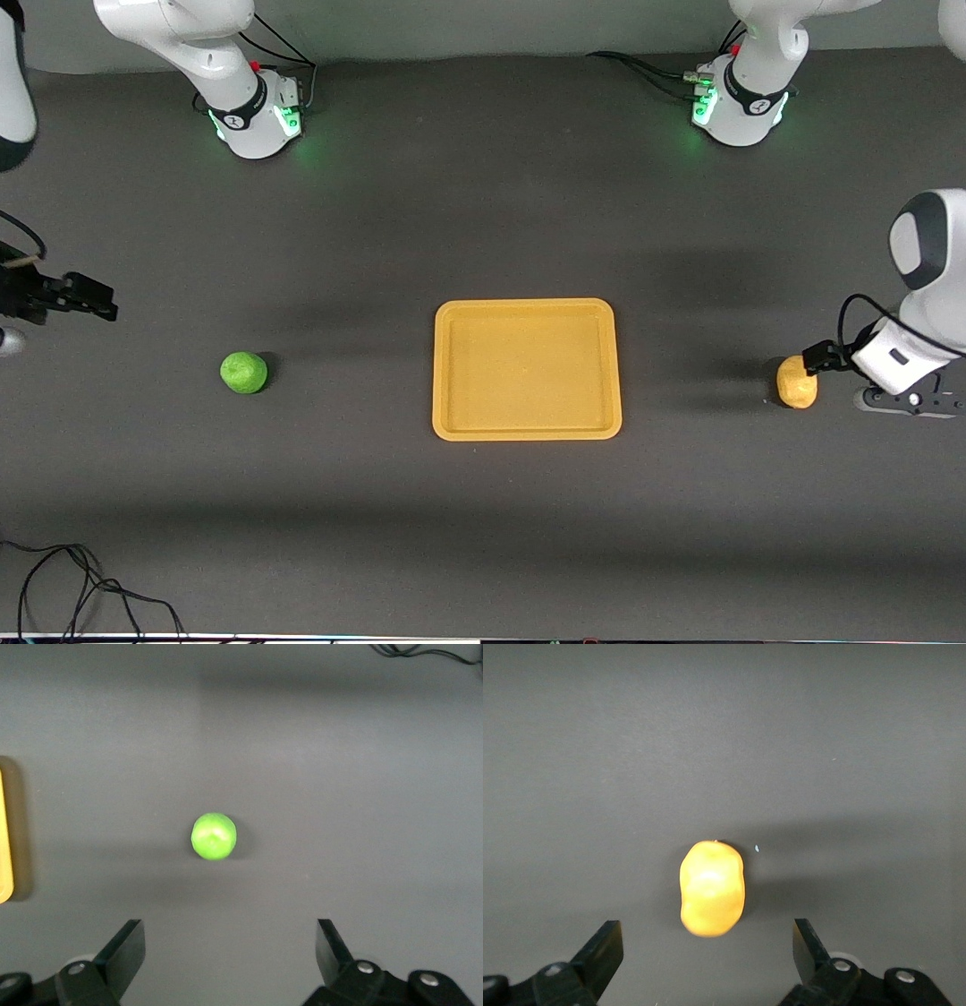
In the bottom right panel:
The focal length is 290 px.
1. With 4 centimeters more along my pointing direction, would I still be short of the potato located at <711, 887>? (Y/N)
Y
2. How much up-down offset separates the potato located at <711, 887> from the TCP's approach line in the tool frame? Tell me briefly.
0.1 centimeters up.
